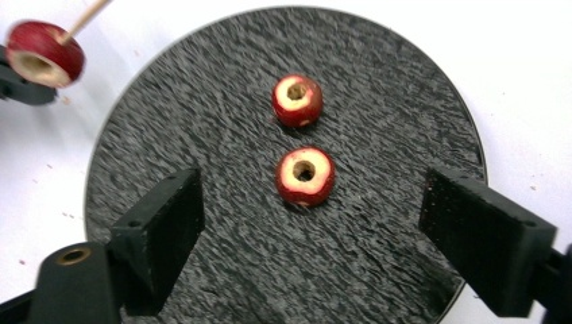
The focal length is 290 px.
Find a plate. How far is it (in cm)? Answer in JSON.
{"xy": [203, 122], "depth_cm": 18.0}
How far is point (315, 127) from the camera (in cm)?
17.2
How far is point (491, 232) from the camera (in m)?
0.069
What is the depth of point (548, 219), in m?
0.148
